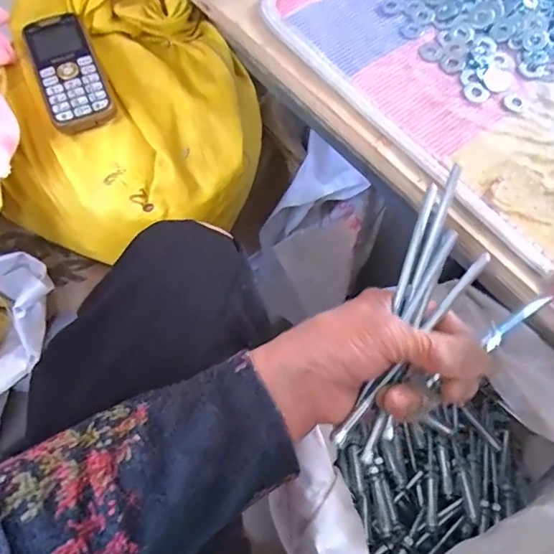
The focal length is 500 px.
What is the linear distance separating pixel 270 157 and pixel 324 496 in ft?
1.195

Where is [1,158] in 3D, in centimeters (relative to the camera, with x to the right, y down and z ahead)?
(-22.7, -9.8, 41.2)

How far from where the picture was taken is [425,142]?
1.211 feet

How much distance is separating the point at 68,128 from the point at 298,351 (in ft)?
1.054

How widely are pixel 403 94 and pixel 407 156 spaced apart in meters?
0.057

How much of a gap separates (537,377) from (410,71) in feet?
0.883

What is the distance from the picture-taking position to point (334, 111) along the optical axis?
407 mm

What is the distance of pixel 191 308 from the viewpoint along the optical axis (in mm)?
358

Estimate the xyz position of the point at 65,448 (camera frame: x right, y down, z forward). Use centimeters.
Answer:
(-12.4, 10.1, 29.5)

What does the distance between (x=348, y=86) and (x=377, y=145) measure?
0.057 metres

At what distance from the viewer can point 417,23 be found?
429 millimetres

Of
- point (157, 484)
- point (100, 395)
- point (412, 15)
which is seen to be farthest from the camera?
point (412, 15)

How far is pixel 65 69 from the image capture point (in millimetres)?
474

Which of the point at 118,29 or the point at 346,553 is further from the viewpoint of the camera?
the point at 118,29

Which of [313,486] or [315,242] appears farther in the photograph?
[315,242]

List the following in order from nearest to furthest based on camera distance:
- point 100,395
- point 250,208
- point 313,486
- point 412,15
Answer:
1. point 100,395
2. point 313,486
3. point 412,15
4. point 250,208

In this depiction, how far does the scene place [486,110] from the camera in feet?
1.263

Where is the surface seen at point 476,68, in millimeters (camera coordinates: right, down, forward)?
(161, -167, 402)

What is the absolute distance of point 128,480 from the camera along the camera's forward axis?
0.277 meters

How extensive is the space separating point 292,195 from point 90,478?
1.254 feet

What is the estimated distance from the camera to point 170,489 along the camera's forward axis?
0.924 feet

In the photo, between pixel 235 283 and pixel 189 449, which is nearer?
pixel 189 449

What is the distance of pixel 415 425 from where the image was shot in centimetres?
51.0
